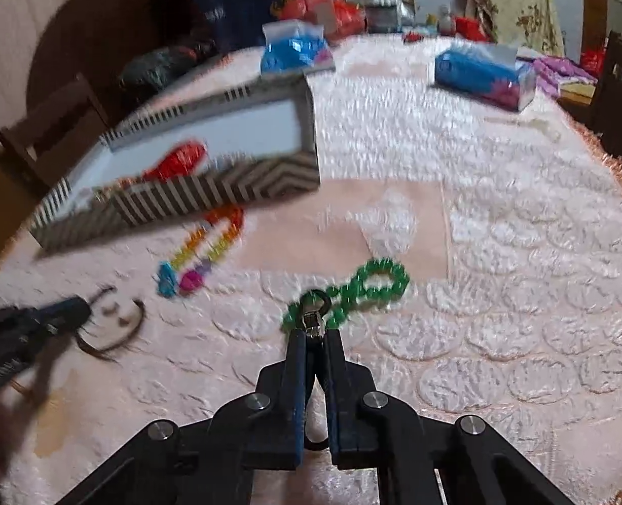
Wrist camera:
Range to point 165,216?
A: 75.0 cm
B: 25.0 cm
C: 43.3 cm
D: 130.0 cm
B
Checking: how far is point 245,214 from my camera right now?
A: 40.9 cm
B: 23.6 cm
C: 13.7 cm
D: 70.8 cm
B
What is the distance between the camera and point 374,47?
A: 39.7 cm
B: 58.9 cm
B
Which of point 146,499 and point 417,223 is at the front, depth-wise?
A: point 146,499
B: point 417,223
A
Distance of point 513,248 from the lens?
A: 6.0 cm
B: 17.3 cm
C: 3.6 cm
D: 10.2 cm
B
